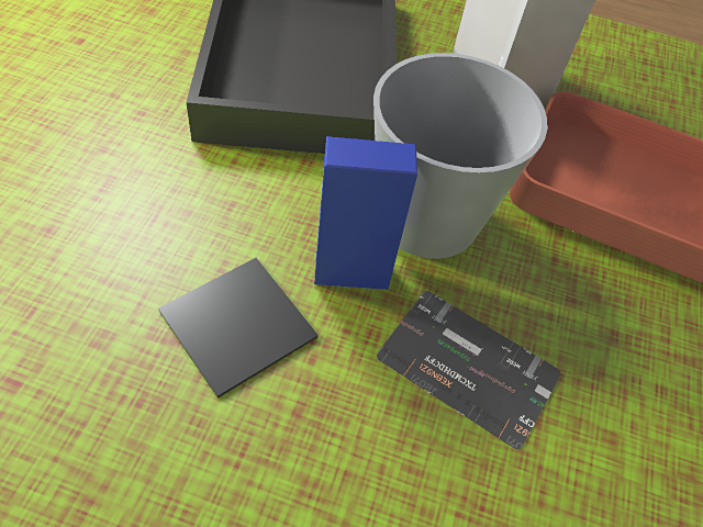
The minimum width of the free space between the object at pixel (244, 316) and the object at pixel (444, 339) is 3.3 cm.
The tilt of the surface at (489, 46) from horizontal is 90°.
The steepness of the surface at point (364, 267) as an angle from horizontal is 90°.
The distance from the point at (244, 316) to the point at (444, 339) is 10.9 cm.
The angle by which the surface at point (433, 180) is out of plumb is 9°.
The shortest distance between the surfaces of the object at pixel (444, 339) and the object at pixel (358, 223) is 1.7 cm.
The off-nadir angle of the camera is 36°.
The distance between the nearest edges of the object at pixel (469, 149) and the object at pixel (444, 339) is 2.4 cm.
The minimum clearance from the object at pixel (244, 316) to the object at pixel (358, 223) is 1.8 cm.
